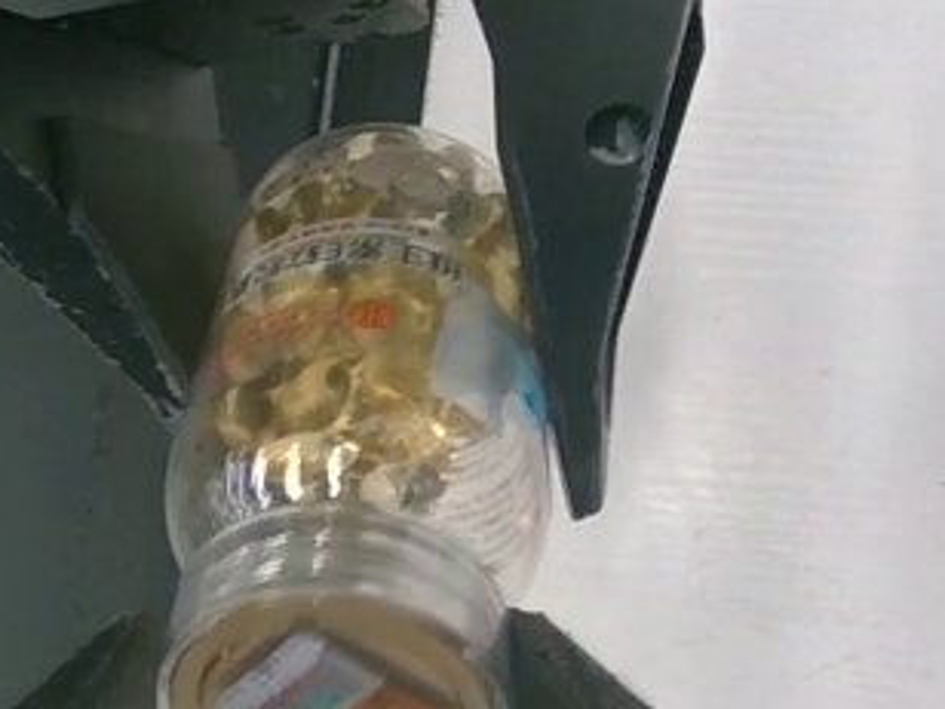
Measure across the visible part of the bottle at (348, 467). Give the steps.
Real span ≈ 4.8 cm
Edges: (170, 461), (548, 474)
Apparent span = √((548 - 170)² + (474 - 461)²) = 378 px
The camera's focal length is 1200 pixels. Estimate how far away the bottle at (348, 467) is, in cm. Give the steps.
Depth = focal length × real span / apparent span = 1200 × 4.8 / 378 = 15.2 cm
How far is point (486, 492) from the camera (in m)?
0.144
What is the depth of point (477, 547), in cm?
13.9
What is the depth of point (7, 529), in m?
0.419
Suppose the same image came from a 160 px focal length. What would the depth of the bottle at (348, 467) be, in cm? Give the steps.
Depth = focal length × real span / apparent span = 160 × 4.8 / 378 = 2.0 cm
